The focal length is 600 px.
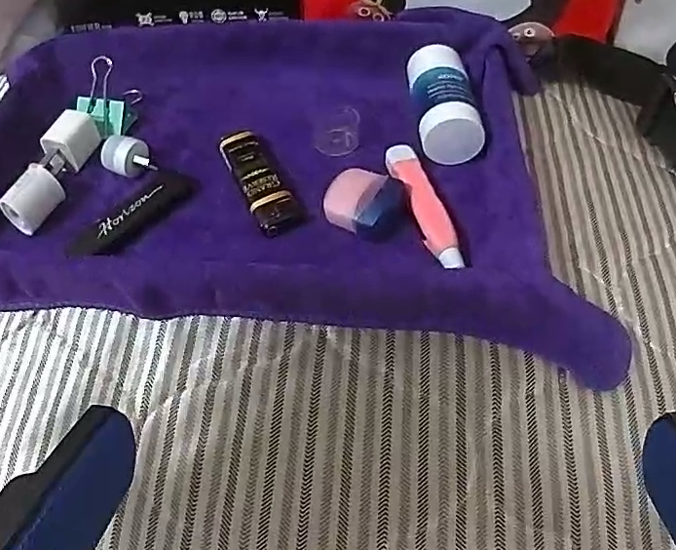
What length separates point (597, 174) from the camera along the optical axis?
0.332 m

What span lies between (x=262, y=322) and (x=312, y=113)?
150 mm

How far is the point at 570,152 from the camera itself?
34.4 centimetres

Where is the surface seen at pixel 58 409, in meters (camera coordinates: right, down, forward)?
(-0.135, 0.065, 0.262)

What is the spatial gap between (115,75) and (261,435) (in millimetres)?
285

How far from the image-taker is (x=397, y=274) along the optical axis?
0.253 metres

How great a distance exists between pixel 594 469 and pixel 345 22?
306 mm

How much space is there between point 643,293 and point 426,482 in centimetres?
15.0

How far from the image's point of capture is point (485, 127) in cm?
33.2

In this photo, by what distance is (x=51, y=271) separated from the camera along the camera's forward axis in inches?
10.45

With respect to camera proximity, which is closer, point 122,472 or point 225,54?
point 122,472

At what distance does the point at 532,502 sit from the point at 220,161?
250 millimetres

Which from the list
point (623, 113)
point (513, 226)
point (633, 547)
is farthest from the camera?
point (623, 113)

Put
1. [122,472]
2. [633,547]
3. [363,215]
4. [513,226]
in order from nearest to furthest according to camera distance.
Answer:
1. [122,472]
2. [633,547]
3. [513,226]
4. [363,215]

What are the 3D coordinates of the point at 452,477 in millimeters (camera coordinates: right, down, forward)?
(46, 84, 235)

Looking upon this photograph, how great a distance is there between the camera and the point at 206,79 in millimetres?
391

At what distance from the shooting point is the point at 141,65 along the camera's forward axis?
1.288ft

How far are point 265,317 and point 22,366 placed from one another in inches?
5.22

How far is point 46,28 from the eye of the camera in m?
0.440

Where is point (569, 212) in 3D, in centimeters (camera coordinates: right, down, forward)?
(12.9, -3.4, 31.5)

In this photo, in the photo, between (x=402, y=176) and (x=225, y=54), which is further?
(x=225, y=54)

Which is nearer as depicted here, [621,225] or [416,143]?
[621,225]

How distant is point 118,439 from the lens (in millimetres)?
107
